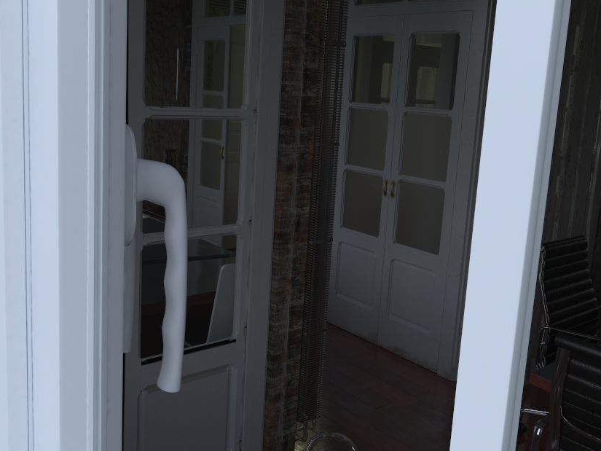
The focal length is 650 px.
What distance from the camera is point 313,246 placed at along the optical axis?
263 centimetres

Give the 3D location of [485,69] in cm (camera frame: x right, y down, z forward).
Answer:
(103, -87, 356)

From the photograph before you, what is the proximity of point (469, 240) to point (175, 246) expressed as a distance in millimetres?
3475

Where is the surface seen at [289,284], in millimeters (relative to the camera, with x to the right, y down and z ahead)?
(-44, 237, 2618)

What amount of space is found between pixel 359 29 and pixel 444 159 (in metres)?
1.10

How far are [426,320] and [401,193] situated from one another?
2.68 feet

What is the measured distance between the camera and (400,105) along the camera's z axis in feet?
13.3

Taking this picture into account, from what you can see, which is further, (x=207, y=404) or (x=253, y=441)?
(x=253, y=441)

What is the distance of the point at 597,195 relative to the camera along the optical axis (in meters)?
4.09

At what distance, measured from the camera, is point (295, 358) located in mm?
2725

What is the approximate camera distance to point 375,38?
4183mm

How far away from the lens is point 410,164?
406cm

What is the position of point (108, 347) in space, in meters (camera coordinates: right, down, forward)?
(-0.12, 0.08, 0.41)

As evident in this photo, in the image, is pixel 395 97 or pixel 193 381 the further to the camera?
pixel 395 97

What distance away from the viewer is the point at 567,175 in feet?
12.4

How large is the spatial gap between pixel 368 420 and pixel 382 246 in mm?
1245

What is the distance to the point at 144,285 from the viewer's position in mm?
2238

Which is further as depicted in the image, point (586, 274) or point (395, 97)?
point (395, 97)

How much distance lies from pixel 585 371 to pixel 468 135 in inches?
78.0

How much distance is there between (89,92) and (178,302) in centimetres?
18

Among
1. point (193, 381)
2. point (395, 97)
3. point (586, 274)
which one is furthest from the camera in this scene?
point (395, 97)

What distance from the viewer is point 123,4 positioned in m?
0.37

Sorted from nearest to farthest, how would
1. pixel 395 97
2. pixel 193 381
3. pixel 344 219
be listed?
1. pixel 193 381
2. pixel 395 97
3. pixel 344 219
